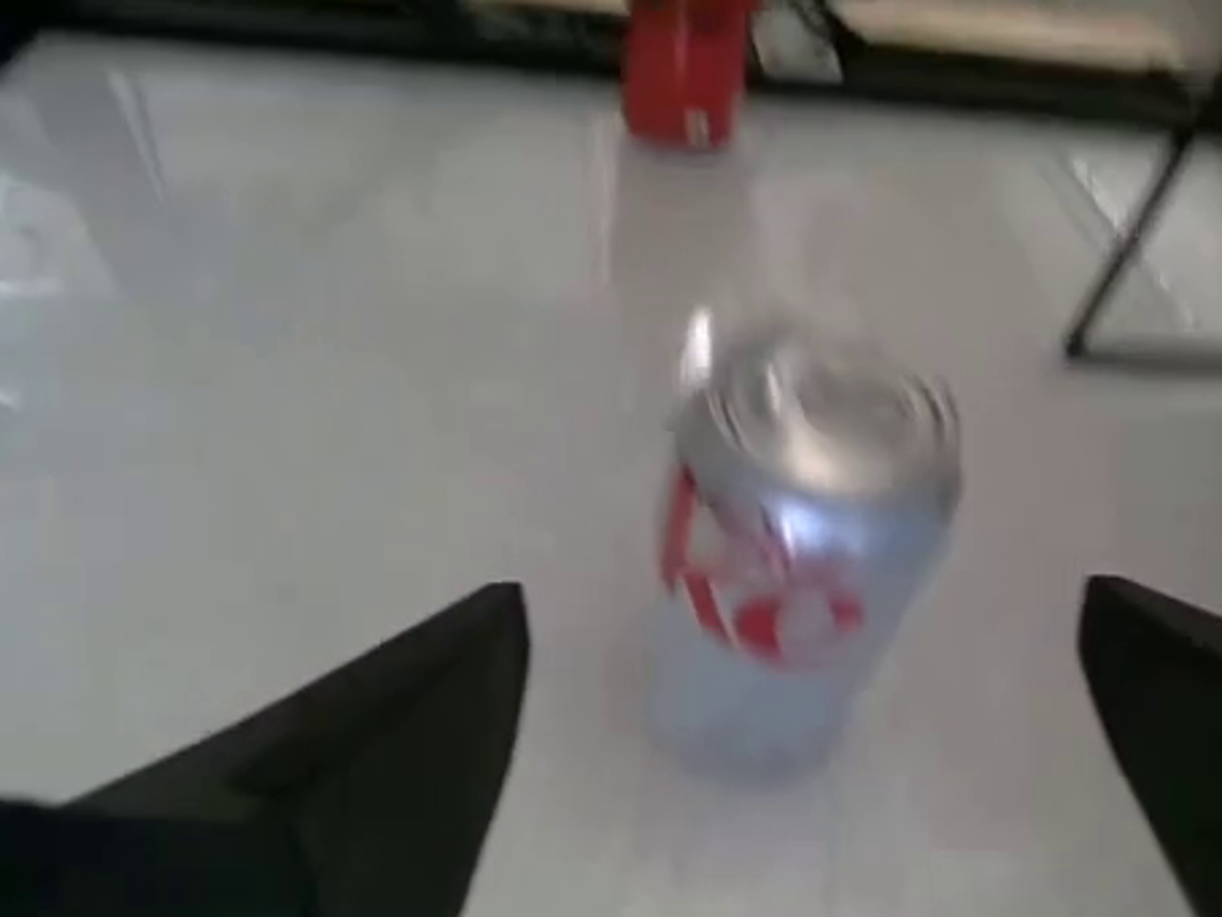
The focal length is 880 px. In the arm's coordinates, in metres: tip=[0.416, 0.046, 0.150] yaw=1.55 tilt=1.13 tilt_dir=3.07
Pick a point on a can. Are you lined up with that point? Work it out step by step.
Can: at (791, 573)
Where the gripper would land if it went straight down: below the image
Gap right in the image ≈ 0.010 m
Gap up in the image ≈ 0.053 m
Image right, in the arm's axes = (cos(yaw), sin(yaw)) = (cos(1.55), sin(1.55)) = (0.021, 1.000)
Image up, in the arm's axes = (-sin(yaw), cos(yaw)) = (-1.000, 0.021)
Move = gap right · image right + gap up · image up = 0.010 · (0.021, 1.000) + 0.053 · (-1.000, 0.021) = (-0.053, 0.011) m
Target = tip + move = (0.416, 0.046) + (-0.053, 0.011) = (0.363, 0.057) m
Length of the move = √((-0.053)² + 0.011²) = 0.054 m
Lined up (within 0.02 m)? 0.054 ≥ 0.02, so no
